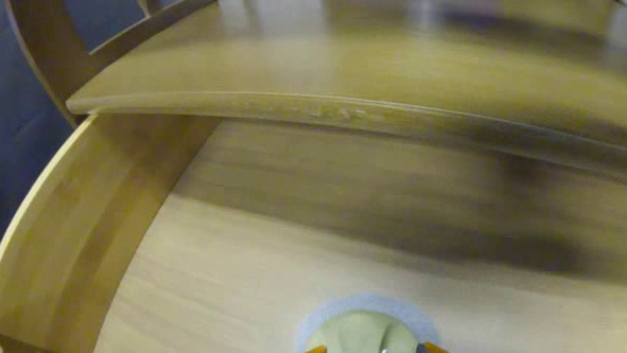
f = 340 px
(1) What's the range from the camera to the point at column 222, row 213?
Solution: About 24.0 cm.
(2) How long would a straight line from the point at column 259, row 32 to the point at column 405, row 215 be?
Solution: About 15.2 cm.
(3) Estimate the camera's range to the point at column 278, row 14.
Solution: About 18.7 cm.
(4) Give me the depth of the point at column 395, row 6.
Solution: About 16.5 cm.
(5) How far does the point at column 259, row 32 lie from the point of view of this shot?
Solution: About 16.5 cm.
(6) What's the distance from my viewpoint to the point at column 405, row 215?
Solution: About 20.6 cm.
